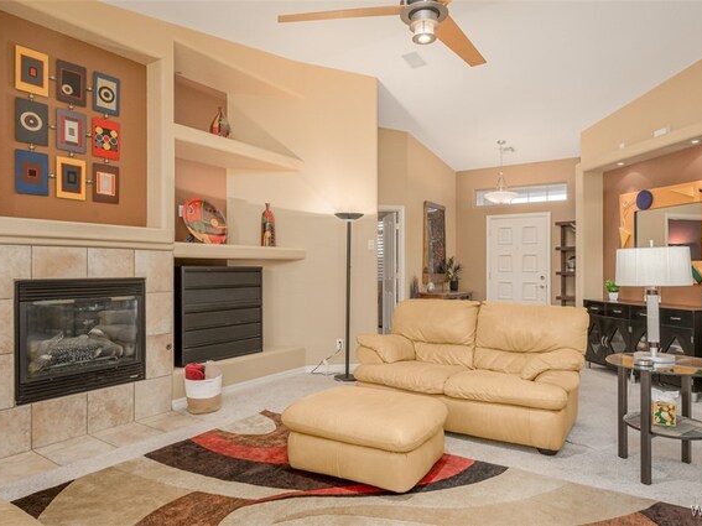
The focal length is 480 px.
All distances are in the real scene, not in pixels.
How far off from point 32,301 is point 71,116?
141 cm

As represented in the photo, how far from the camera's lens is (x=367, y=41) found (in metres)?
4.71

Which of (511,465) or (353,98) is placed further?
(353,98)

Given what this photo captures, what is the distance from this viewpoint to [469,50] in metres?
2.99

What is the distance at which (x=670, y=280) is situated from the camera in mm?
2726

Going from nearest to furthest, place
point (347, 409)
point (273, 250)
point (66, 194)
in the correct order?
point (347, 409), point (66, 194), point (273, 250)

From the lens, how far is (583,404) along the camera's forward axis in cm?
412

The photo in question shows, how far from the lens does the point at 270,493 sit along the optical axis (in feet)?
8.24

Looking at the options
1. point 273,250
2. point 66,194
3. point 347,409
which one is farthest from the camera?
point 273,250

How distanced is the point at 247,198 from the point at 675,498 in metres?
4.36

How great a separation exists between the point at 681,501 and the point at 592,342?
3.43 metres

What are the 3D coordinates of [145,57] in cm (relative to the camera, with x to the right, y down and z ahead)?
(-169, -169, 400)

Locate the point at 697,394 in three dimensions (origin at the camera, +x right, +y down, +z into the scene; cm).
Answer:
(316, 119, 429)

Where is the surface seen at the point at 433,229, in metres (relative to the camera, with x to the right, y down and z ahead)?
(1.35, -0.54, 7.79)

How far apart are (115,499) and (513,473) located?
2140mm

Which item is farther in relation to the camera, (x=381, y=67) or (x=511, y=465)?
(x=381, y=67)

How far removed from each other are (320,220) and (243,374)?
74.2 inches

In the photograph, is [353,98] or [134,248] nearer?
[134,248]

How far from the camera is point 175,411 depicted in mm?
3998

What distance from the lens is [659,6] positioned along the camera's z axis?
3.81 m

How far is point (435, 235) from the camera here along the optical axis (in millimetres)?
7820

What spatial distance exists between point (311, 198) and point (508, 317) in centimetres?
268

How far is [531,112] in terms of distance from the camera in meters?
6.12
